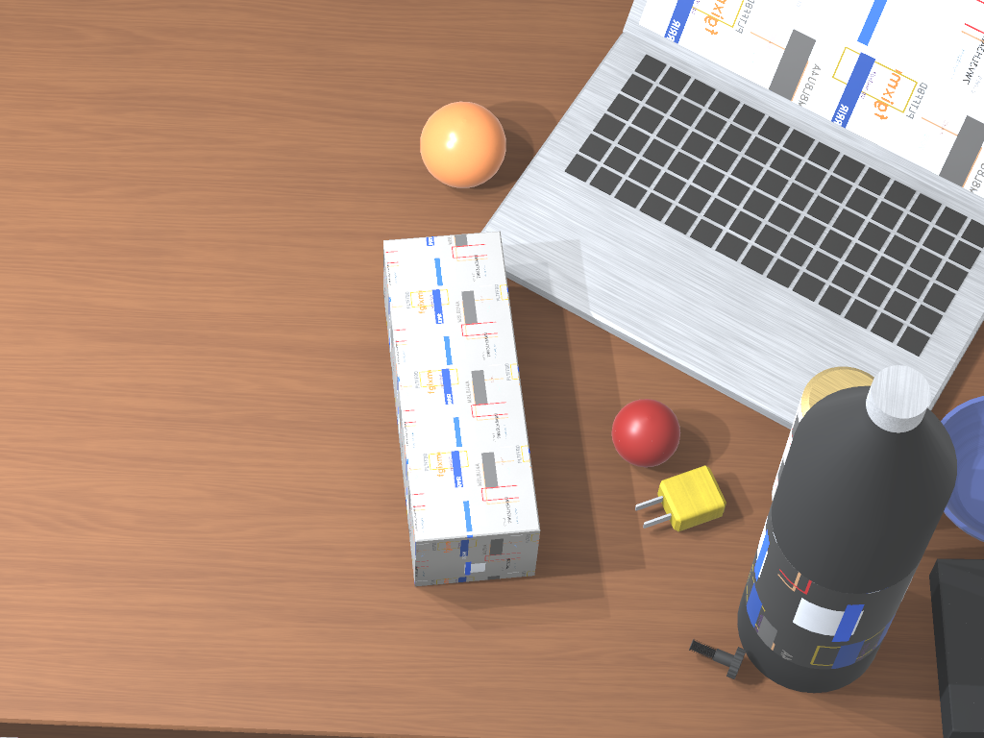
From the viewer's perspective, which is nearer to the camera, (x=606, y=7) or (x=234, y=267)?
(x=234, y=267)

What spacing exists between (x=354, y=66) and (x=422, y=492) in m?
0.362

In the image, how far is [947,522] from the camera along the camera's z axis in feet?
5.087

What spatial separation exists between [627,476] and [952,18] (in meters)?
0.363

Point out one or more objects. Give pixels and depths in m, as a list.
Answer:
- box [459, 409]: 1.498 m
- plug [688, 500]: 1.530 m

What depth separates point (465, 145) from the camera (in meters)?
1.606

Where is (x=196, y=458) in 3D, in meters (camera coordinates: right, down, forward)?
(-0.185, 0.056, 1.553)

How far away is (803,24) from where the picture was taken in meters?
1.642

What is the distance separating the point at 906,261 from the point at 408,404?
356 mm

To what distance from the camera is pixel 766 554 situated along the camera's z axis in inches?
55.09

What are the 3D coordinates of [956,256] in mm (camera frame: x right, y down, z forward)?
(304, -74, 1626)

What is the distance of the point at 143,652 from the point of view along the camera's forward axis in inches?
58.72

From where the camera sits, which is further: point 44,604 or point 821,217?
point 821,217

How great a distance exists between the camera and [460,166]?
1611 millimetres

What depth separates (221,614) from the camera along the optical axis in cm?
150.5

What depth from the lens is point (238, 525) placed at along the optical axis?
5.029 ft

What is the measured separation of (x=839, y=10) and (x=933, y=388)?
25.8cm
